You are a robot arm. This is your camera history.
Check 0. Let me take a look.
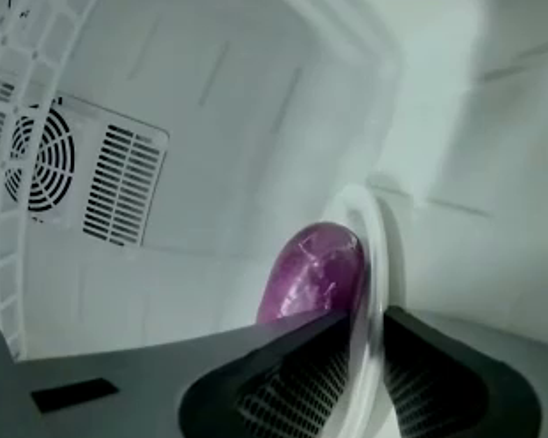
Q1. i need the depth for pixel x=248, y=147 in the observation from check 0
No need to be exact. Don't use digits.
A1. twenty-one centimetres

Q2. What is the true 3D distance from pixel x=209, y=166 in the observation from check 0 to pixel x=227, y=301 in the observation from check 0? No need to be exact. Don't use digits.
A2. eleven centimetres

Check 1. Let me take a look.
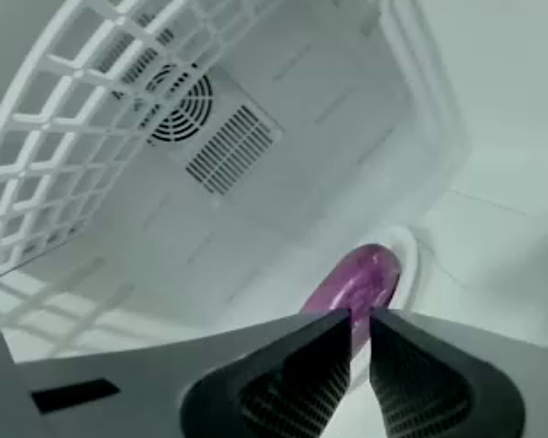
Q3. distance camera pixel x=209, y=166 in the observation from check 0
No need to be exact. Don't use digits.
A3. twenty-one centimetres

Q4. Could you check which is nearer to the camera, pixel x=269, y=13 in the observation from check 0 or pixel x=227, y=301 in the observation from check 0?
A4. pixel x=269, y=13 in the observation from check 0

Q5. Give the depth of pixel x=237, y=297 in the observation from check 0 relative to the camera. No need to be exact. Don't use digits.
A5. twenty-three centimetres

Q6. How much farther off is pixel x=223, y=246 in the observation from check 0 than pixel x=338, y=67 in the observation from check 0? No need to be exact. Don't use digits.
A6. four centimetres

